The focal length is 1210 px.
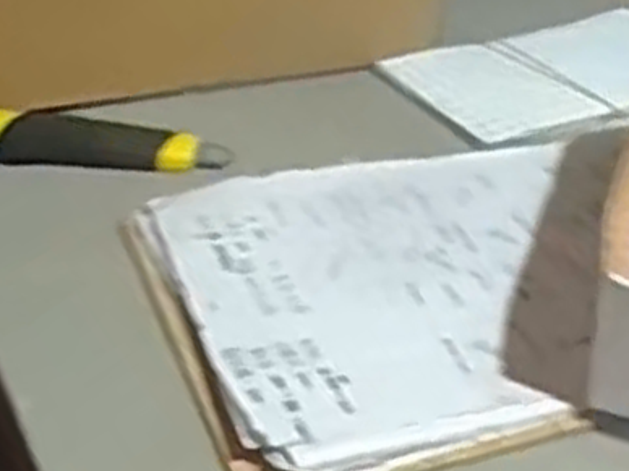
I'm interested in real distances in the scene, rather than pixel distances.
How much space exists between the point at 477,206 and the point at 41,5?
12.28 inches

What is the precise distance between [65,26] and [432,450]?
42.0cm

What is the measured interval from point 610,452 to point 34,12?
0.466m

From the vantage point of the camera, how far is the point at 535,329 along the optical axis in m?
0.549

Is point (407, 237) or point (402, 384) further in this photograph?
point (407, 237)

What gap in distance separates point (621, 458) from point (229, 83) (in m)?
0.412

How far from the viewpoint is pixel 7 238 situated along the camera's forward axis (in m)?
0.660

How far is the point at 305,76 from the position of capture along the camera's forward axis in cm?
80.2

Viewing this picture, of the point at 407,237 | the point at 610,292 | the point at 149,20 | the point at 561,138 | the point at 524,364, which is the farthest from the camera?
the point at 149,20

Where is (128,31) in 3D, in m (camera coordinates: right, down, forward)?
(-0.118, -0.131, 0.790)

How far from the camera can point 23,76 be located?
802 mm

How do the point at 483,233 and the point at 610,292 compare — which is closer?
the point at 610,292

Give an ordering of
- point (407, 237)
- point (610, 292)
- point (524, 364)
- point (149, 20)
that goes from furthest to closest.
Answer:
point (149, 20) → point (407, 237) → point (524, 364) → point (610, 292)

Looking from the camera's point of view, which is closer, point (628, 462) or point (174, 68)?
point (628, 462)

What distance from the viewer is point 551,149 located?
0.700 m

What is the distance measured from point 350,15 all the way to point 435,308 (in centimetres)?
30.9

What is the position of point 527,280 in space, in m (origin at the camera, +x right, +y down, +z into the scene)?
(0.103, 0.022, 0.580)

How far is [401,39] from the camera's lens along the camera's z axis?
83.1cm

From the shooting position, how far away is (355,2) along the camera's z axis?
80.3cm

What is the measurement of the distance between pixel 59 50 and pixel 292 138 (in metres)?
0.158

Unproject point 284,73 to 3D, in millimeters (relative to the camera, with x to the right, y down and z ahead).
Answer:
(-20, -111, 832)

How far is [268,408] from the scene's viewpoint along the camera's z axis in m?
0.495

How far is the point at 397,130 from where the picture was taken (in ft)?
2.621
